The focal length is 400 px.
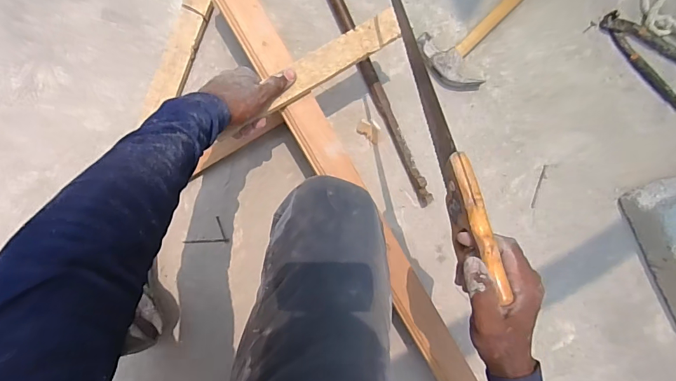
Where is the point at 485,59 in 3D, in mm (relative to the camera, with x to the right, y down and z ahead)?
(251, -223, 697)

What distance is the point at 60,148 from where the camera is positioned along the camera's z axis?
1.997 ft

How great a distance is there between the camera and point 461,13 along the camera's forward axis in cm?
69.0

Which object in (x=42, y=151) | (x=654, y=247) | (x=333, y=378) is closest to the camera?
(x=333, y=378)

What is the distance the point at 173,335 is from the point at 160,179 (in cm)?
43.2

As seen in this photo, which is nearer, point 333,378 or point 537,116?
point 333,378

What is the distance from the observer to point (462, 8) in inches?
27.18

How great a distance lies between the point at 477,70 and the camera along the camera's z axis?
0.698 metres

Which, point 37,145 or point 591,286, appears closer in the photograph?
point 37,145

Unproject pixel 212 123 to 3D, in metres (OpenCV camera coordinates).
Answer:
(-0.137, -0.073, 0.431)

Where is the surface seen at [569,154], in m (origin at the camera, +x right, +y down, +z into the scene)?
(0.405, -0.062, 0.711)

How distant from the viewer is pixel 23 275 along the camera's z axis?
224mm

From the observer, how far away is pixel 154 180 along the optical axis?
32.6 cm

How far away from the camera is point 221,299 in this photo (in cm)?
66.8

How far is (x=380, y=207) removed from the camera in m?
0.692

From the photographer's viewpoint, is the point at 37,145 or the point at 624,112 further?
the point at 624,112

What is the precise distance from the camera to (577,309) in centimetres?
73.6

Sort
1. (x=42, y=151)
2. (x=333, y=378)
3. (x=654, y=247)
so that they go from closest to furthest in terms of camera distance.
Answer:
1. (x=333, y=378)
2. (x=42, y=151)
3. (x=654, y=247)

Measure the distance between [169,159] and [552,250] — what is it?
66.8 centimetres

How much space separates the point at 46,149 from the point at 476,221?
63.3 cm

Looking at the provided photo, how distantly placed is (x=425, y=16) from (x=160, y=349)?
28.14 inches

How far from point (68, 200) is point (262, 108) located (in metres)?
0.281

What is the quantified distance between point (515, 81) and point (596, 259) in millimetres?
354
